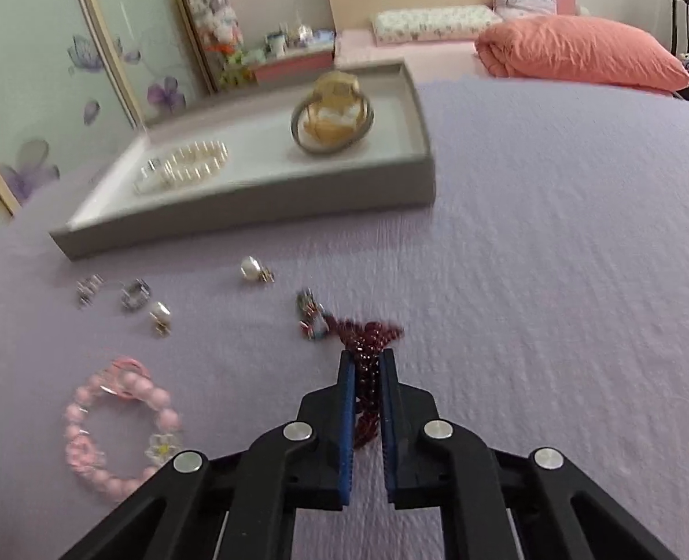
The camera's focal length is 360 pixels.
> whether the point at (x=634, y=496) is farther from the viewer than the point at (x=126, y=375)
No
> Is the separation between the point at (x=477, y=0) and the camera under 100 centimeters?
No
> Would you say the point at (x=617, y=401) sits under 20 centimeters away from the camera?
Yes
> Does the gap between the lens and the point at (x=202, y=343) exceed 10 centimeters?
Yes
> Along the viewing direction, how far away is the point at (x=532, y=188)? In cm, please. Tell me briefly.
In this image, the depth of the point at (x=532, y=188) is roughly 20.3 centimeters.
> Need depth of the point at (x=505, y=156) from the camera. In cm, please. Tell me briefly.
The range from the camera to the point at (x=505, y=156) is 23.1 centimeters.
